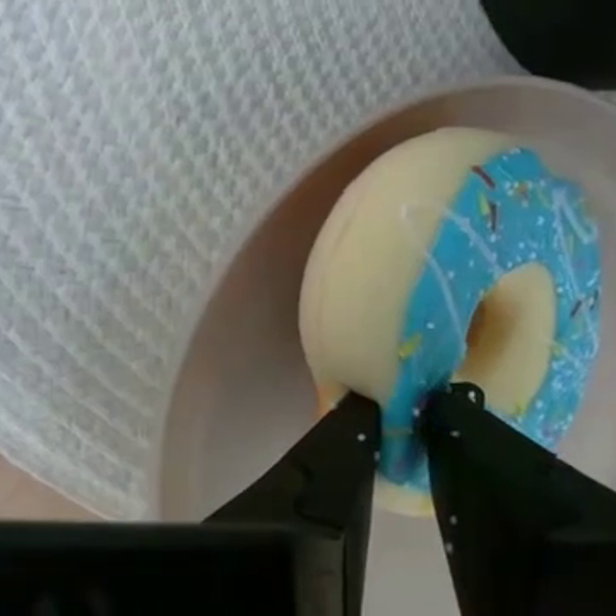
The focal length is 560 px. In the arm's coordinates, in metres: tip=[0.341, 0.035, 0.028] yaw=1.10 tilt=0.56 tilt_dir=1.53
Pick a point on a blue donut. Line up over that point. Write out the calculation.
Blue donut: at (466, 308)
Spot straight below the gripper: (313, 379)
Error right in the picture: about 0.011 m
Error up in the picture: about 0.021 m
Picture right, in the arm's axes = (cos(yaw), sin(yaw)) = (cos(1.10), sin(1.10)) = (0.454, 0.891)
Picture up, in the arm's axes = (-sin(yaw), cos(yaw)) = (-0.891, 0.454)
Move = error right * picture right + error up * picture up = 0.011 * (0.454, 0.891) + 0.021 * (-0.891, 0.454) = (-0.014, 0.019) m
Goal = tip + move = (0.341, 0.035) + (-0.014, 0.019) = (0.327, 0.054) m
Distance to move = sqrt((-0.014)^2 + 0.019^2) = 0.024 m
Lined up already (within 0.02 m)? 0.024 >= 0.02, so no
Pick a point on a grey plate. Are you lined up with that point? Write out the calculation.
Grey plate: at (223, 343)
Spot straight below the gripper: (313, 379)
Error right in the picture: about -0.026 m
Error up in the picture: about 0.013 m
Picture right, in the arm's axes = (cos(yaw), sin(yaw)) = (cos(1.10), sin(1.10)) = (0.454, 0.891)
Picture up, in the arm's axes = (-sin(yaw), cos(yaw)) = (-0.891, 0.454)
Move = error right * picture right + error up * picture up = -0.026 * (0.454, 0.891) + 0.013 * (-0.891, 0.454) = (-0.023, -0.017) m
Goal = tip + move = (0.341, 0.035) + (-0.023, -0.017) = (0.318, 0.018) m
Distance to move = sqrt((-0.023)^2 + (-0.017)^2) = 0.029 m
Lined up (within 0.02 m)? 0.029 >= 0.02, so no
